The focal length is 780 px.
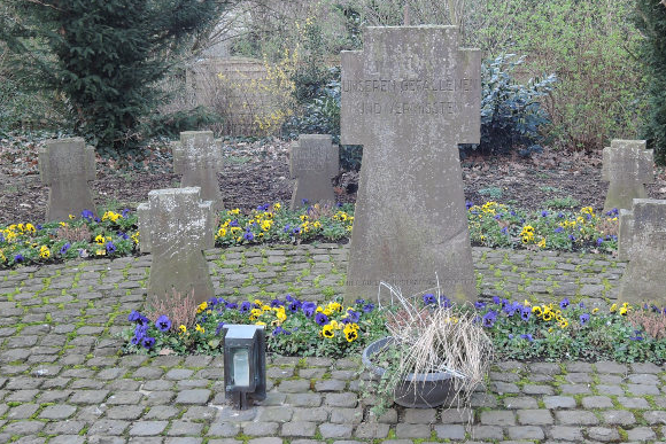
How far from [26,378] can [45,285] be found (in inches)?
75.2

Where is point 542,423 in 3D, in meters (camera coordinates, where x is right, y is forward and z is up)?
(1.20, 4.37, -1.16)

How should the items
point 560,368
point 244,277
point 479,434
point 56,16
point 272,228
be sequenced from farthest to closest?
point 56,16, point 272,228, point 244,277, point 560,368, point 479,434

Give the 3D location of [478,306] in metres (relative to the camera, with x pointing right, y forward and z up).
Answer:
(1.07, 5.70, -0.63)

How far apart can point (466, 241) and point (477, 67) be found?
4.27ft

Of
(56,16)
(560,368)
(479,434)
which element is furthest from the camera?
(56,16)

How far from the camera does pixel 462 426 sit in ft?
14.4

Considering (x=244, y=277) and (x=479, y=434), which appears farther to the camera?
(x=244, y=277)

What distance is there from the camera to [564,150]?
12679mm

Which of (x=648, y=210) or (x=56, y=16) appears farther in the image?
(x=56, y=16)

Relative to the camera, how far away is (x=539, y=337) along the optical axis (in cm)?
542

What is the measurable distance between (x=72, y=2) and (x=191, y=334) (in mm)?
7395

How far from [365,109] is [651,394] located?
2.79m

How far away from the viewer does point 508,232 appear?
26.5 ft

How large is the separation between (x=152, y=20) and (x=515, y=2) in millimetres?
6270

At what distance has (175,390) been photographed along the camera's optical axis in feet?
16.3

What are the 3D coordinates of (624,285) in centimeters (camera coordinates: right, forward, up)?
(219, 571, -47)

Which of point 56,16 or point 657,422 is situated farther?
point 56,16

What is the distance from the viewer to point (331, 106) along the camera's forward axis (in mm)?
10885

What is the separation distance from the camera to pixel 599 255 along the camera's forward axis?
24.7 feet

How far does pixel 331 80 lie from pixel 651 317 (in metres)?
7.91

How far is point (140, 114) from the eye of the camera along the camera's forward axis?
479 inches

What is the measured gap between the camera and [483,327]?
18.0ft
